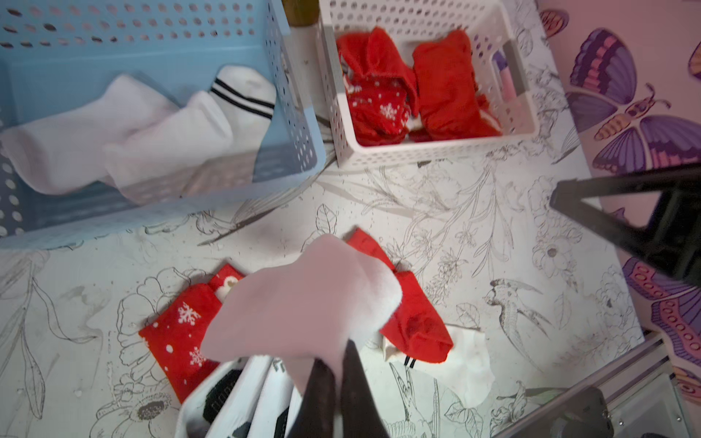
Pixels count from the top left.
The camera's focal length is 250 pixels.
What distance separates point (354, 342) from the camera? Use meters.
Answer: 0.092
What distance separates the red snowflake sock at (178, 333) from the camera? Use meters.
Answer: 0.242
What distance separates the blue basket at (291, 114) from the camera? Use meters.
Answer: 0.294
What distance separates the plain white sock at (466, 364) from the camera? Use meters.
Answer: 0.347
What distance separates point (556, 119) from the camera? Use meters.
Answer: 0.495
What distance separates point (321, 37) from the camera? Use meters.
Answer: 0.310
